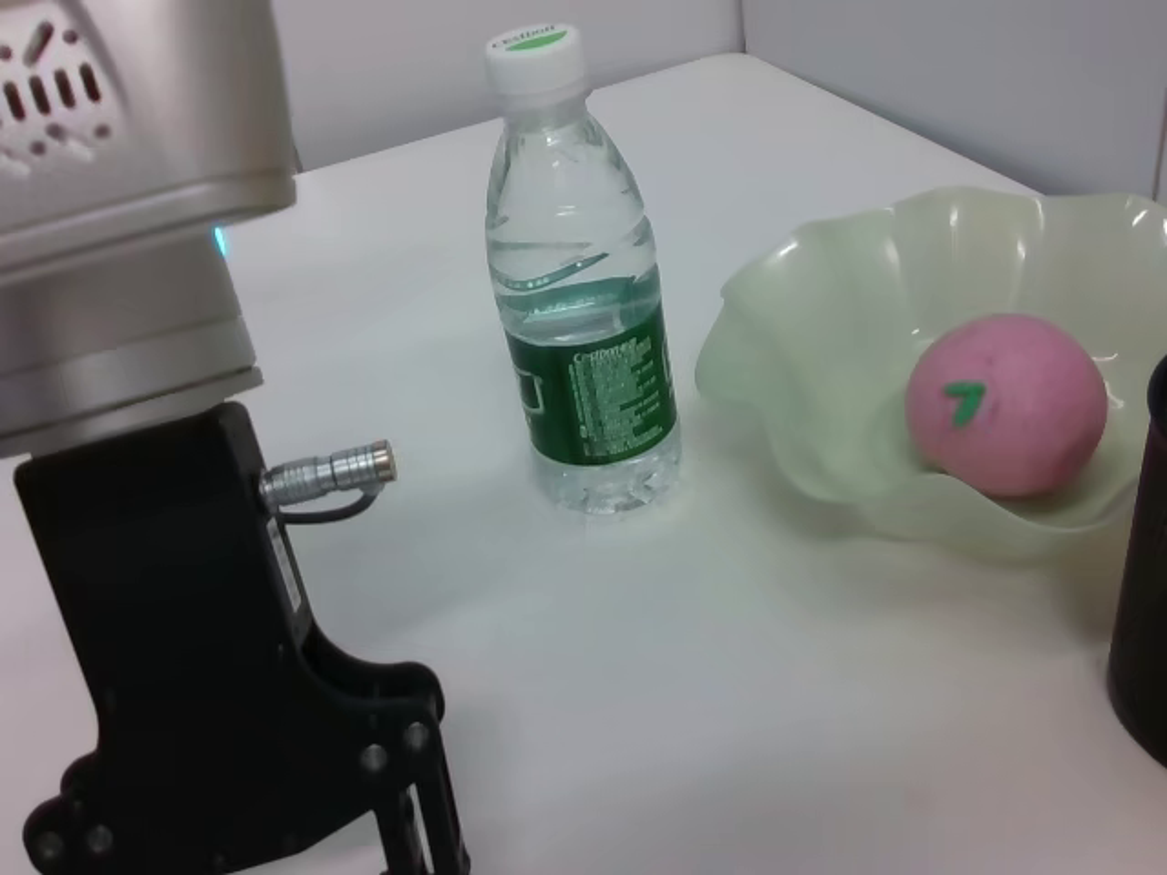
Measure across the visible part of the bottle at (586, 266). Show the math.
Real size ≈ 5.8 cm
Endpoints: (492, 285), (655, 253)
Apparent size = √((655 − 492)² + (285 − 253)²) = 166 px
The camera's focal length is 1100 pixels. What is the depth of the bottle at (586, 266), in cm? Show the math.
Distance from the camera = focal length × real size ÷ apparent size = 1100 × 5.8 ÷ 166 = 38.4 cm
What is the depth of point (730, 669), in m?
0.360
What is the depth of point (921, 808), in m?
0.310
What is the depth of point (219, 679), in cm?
23.1
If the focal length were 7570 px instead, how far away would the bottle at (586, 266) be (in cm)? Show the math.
Distance from the camera = focal length × real size ÷ apparent size = 7570 × 5.8 ÷ 166 = 264.5 cm
